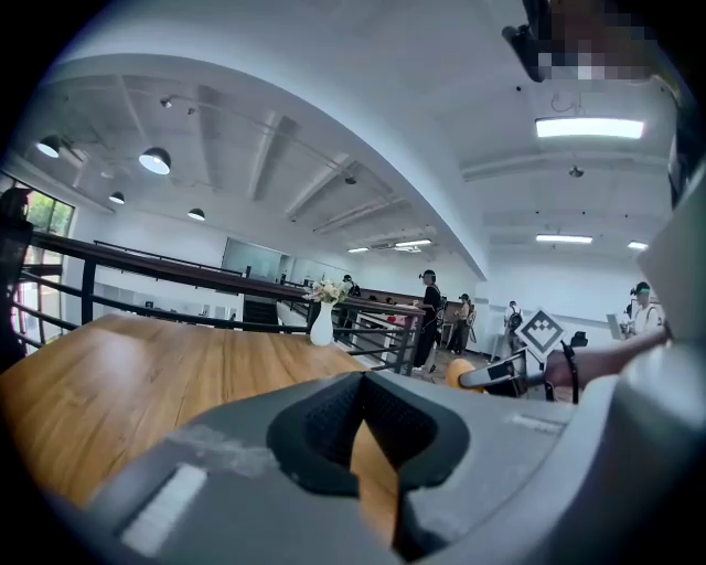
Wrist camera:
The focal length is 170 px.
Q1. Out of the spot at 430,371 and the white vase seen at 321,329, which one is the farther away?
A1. The spot at 430,371

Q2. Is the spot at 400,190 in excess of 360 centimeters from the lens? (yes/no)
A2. No

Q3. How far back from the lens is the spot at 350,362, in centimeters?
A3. 61.8 centimeters

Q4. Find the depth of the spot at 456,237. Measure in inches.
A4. 86.7 inches

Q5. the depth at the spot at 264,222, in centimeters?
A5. 533.9 centimeters

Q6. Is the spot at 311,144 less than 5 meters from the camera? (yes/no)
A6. Yes

